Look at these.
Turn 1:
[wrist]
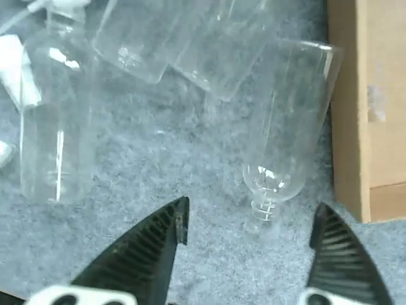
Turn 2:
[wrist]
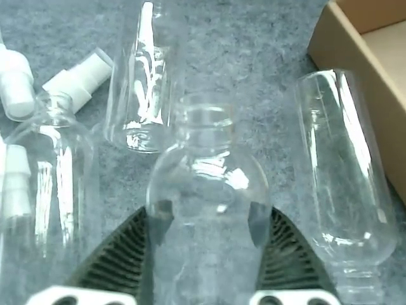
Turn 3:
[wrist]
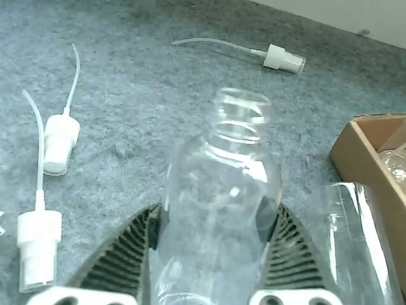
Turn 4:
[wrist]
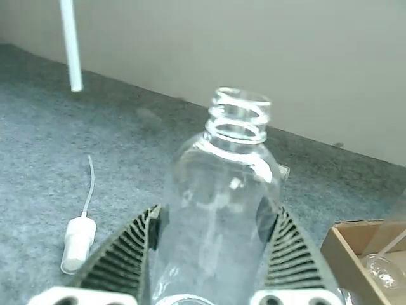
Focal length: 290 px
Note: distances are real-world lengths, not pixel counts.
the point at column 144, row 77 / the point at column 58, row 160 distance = 25.4 cm
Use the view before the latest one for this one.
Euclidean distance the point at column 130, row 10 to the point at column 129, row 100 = 16.5 cm
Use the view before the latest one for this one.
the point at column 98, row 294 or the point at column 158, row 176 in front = the point at column 98, row 294
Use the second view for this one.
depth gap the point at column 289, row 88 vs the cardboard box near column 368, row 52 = 3.8 cm
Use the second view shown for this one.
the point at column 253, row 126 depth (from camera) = 18.2 cm
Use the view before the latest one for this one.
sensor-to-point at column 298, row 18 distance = 39.3 cm
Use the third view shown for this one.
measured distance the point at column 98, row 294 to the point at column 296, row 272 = 5.7 cm
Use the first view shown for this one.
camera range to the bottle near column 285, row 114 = 19.5 cm
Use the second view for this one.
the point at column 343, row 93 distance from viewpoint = 14.5 cm
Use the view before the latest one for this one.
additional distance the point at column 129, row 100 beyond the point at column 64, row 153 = 5.9 cm
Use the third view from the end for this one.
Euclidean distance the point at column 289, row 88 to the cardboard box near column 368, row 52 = 5.1 cm
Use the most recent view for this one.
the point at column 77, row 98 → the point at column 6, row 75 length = 15.4 cm
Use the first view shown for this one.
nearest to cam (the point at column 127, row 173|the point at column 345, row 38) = the point at column 345, row 38
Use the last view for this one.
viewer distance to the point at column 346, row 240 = 25.2 cm
